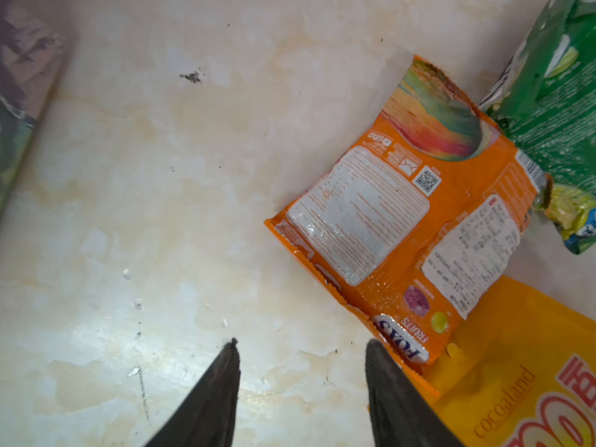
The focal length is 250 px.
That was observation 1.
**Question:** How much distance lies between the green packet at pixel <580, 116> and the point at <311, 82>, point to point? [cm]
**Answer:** 16.5 centimeters

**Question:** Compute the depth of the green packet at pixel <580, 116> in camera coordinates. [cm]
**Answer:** 14.5 centimeters

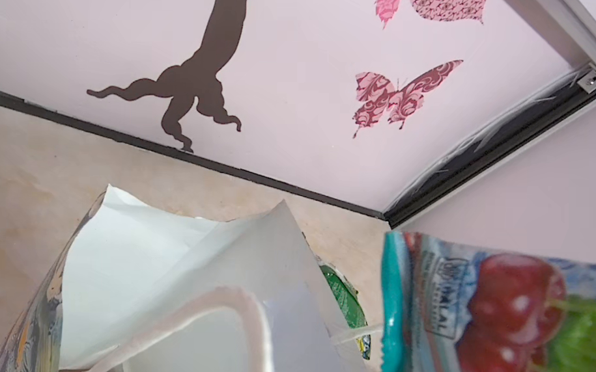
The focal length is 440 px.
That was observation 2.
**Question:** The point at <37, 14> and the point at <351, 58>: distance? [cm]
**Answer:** 43.5 centimeters

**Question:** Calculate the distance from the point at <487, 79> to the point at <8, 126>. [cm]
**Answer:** 75.2 centimeters

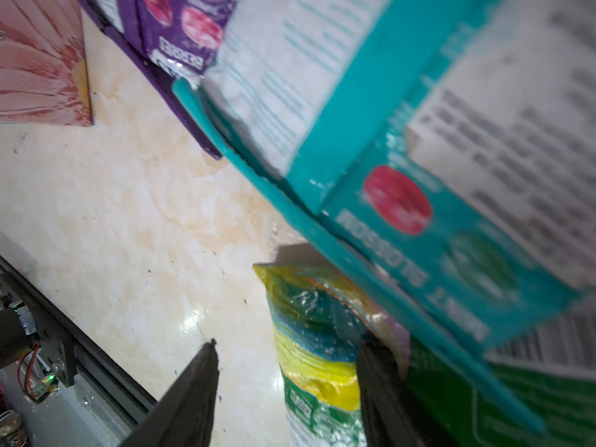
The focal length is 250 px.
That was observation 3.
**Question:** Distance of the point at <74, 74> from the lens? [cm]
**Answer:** 15.5 centimeters

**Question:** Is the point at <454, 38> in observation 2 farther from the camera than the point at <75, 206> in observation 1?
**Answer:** yes

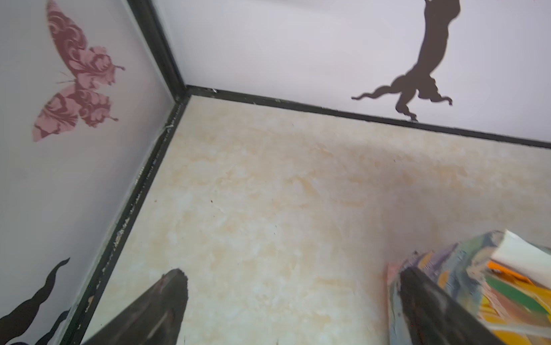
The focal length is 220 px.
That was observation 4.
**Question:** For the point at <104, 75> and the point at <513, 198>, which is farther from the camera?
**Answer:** the point at <513, 198>

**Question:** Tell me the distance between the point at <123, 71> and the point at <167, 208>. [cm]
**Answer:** 25.8 centimeters

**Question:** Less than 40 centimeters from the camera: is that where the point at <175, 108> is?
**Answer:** no

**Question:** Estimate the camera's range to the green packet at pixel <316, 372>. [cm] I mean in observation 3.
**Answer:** 10.6 centimeters

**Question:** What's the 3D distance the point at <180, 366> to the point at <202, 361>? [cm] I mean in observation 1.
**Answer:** 1.4 centimeters

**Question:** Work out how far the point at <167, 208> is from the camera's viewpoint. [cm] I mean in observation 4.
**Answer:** 45.5 centimeters

